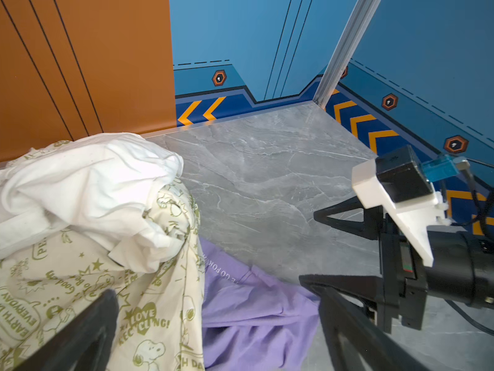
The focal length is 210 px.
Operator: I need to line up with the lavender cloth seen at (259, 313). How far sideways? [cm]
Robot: right 5.6 cm
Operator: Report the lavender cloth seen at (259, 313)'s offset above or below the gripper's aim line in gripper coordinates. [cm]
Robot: down 19.6 cm
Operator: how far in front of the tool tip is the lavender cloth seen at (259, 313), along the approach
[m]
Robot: around 0.121 m
